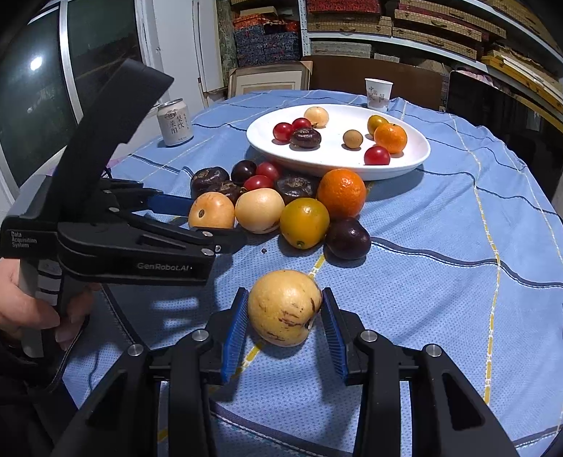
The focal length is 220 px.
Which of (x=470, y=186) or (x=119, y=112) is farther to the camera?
(x=470, y=186)

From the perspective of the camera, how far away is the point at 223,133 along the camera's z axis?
38.3cm

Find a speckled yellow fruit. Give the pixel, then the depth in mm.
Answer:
(284, 307), 99 mm

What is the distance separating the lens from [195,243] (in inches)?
4.51

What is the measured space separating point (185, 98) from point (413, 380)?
1700 mm

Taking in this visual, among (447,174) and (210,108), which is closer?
(447,174)

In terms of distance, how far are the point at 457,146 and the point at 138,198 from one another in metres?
0.521

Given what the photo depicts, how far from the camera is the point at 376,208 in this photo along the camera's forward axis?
7.88 inches

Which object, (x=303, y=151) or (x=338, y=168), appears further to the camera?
(x=303, y=151)

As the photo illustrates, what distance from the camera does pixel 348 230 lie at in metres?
0.151

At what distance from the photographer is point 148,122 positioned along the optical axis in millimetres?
1112

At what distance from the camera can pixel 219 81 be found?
1.410 m

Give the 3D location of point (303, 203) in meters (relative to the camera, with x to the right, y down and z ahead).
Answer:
(0.016, -0.018, 0.161)

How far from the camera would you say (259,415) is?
0.086 meters

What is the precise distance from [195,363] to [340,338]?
0.055 metres

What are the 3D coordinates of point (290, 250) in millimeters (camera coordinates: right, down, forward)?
(7, 17, 173)

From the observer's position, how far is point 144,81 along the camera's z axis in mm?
67

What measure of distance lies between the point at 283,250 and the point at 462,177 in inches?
10.12
